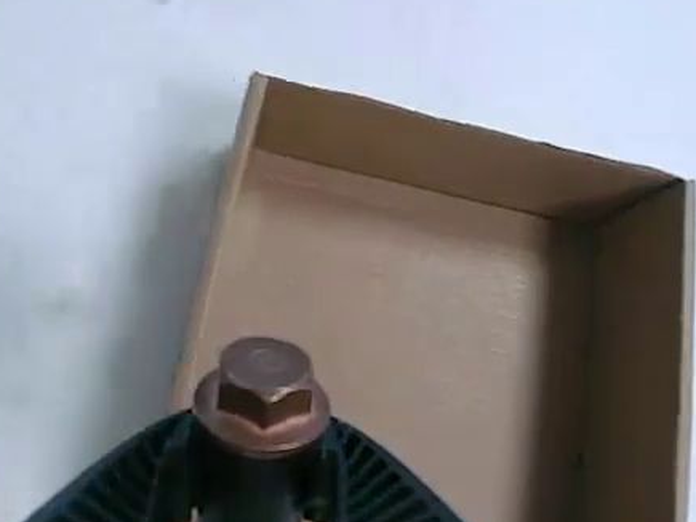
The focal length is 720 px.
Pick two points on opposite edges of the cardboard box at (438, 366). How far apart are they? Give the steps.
True size ≈ 14.8 cm
Edges: (195, 307), (688, 428)
Size in the image = √((688 − 195)² + (428 − 307)²) = 508 px
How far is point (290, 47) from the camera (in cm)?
27.8
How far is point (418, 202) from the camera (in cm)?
26.8
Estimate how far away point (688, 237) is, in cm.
22.5
